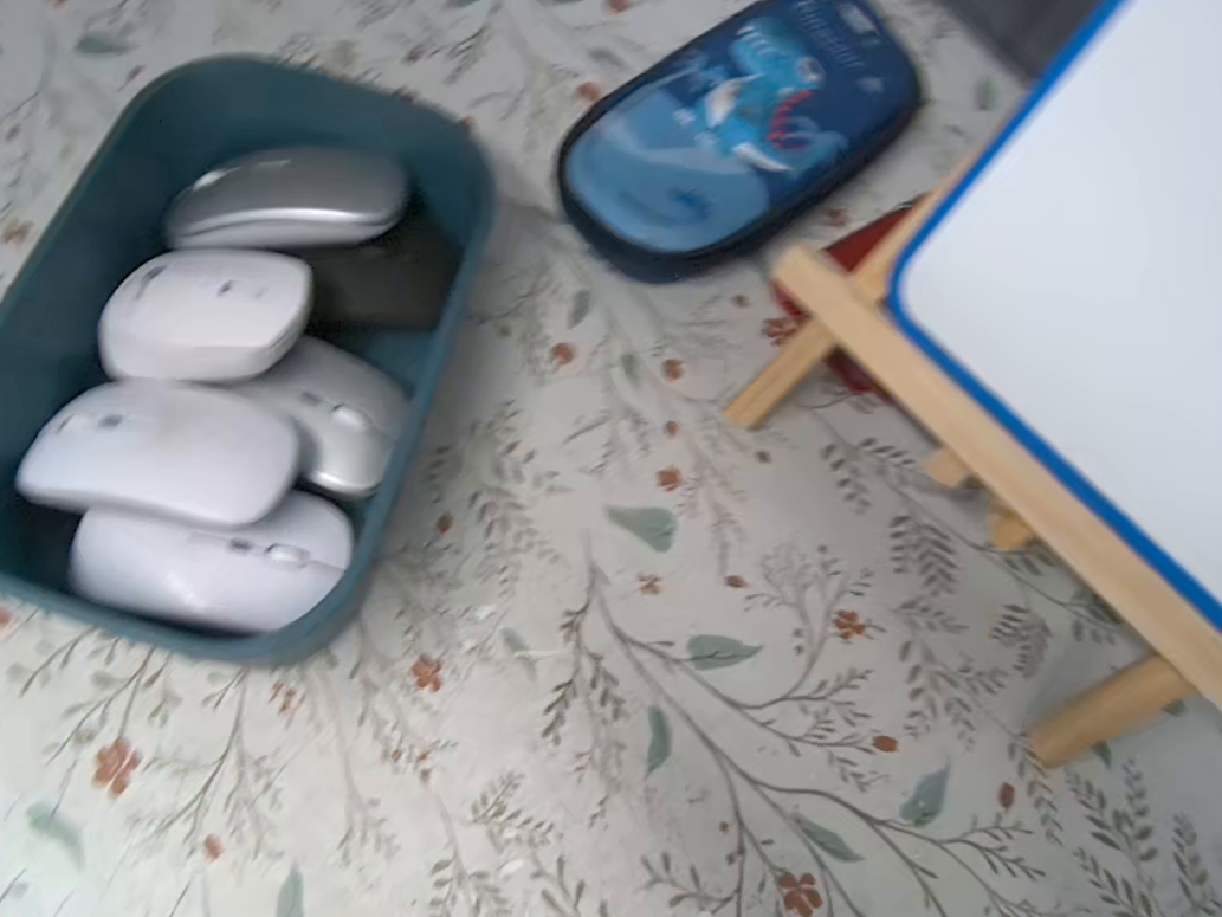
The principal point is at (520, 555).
**Give the white mouse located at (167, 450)'s coordinates in the camera frame, in inches, with axes x right, y down, z forward.**
(-4.9, -1.3, 11.9)

